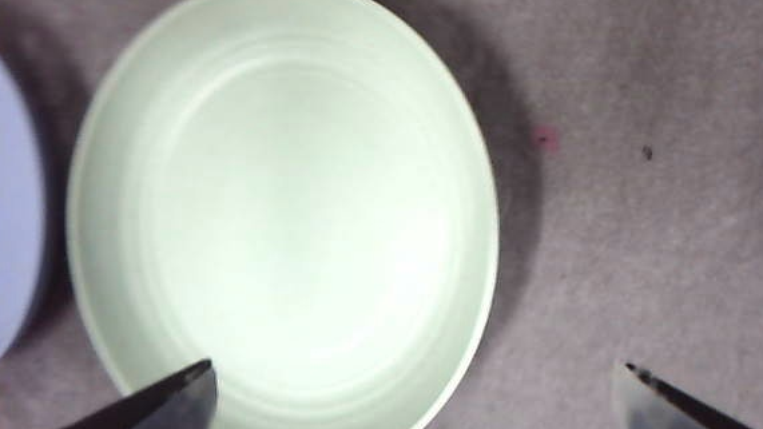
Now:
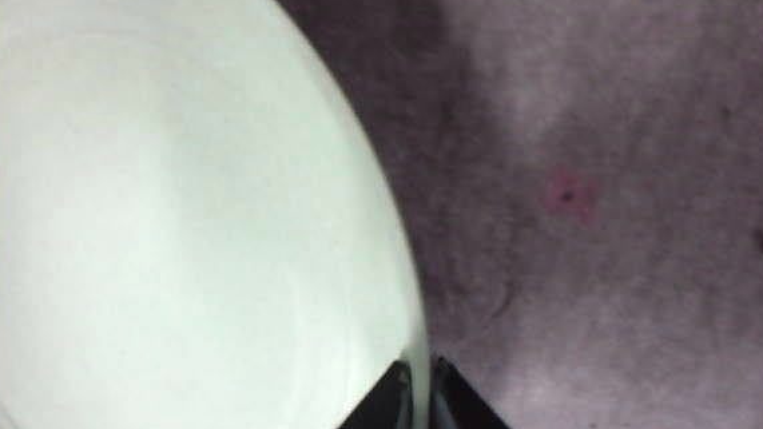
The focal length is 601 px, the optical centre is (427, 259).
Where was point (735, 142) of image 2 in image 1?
[628, 101]
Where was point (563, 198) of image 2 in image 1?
[540, 139]
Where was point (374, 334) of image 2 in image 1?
[432, 230]
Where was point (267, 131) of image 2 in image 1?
[373, 113]
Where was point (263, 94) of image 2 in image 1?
[372, 92]
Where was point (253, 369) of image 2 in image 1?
[353, 265]
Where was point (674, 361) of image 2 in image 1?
[607, 230]
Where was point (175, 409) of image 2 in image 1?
[298, 300]
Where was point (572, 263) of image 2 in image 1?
[547, 177]
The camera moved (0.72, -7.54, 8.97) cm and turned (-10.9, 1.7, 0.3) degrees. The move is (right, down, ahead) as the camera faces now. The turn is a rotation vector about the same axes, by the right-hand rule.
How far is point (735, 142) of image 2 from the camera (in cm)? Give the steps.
In image 1: (628, 101)
Lens distortion: small
Corrected for the turn = (628, 101) rotated by (10.9, -1.7, -0.3) degrees = (621, -28)
Parallax in y = -28 − 142 = -170 px
Pixels from centre = -28 − 259 = -287 px
Depth = (focal length × move down − pixels from centre × move ahead) / parallax = (601 × (-7.54) − (-287) × 8.97) / (-170) = (-4531.54 − (-2574.39)) / (-170) = -1957.15 / (-170) = 11.5 cm
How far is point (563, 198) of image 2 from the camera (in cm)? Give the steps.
In image 1: (540, 139)
Lens distortion: small
Corrected for the turn = (540, 139) rotated by (10.9, -1.7, -0.3) degrees = (527, 14)
Parallax in y = 14 − 198 = -184 px
Pixels from centre = 14 − 259 = -245 px
Depth = (focal length × move down − pixels from centre × move ahead) / parallax = (601 × (-7.54) − (-245) × 8.97) / (-184) = (-4531.54 − (-2197.65)) / (-184) = -2333.89 / (-184) = 12.7 cm
